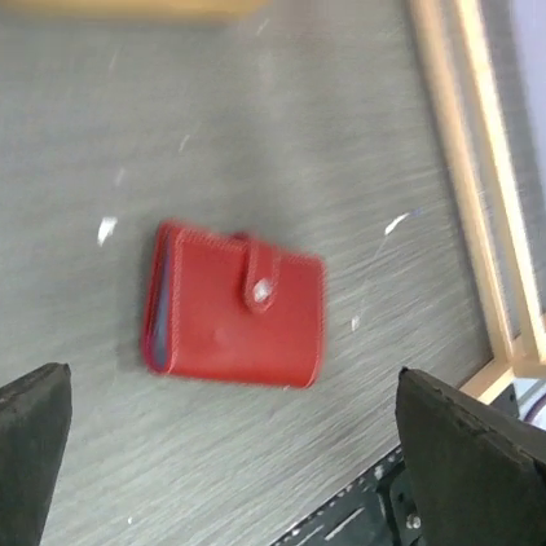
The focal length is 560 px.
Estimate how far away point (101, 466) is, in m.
0.252
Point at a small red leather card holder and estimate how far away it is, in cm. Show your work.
Position in the image: (236, 300)
Opposite edges: (227, 381), (247, 236)
Apparent span = √((247 - 227)² + (381 - 236)²) = 146 px
Physical span ≈ 7.3 cm
Distance from the camera = focal length · physical span / apparent span = 560 · 7.3 / 146 = 28.0 cm
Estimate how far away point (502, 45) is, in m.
0.547
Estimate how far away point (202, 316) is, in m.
0.262
